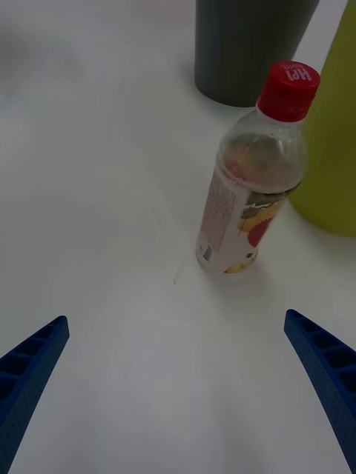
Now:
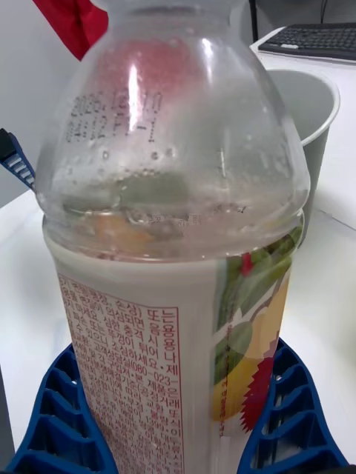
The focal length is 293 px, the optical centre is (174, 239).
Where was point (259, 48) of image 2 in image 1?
out of view
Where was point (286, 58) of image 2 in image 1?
out of view
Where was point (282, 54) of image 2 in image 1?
out of view
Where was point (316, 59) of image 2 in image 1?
out of view
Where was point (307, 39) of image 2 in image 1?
out of view
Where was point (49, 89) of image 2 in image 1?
out of view
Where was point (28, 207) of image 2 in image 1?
out of view
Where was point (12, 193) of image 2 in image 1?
out of view
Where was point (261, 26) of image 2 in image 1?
out of view
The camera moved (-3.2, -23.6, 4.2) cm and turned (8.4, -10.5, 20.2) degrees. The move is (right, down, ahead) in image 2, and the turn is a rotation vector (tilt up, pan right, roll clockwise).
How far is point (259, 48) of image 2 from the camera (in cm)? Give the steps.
Same point in image 1: out of view, so can't triangulate
Estimated depth ≈ 93.1 cm
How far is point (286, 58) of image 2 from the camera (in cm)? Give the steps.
Same point in image 1: out of view, so can't triangulate
Estimated depth ≈ 85.9 cm
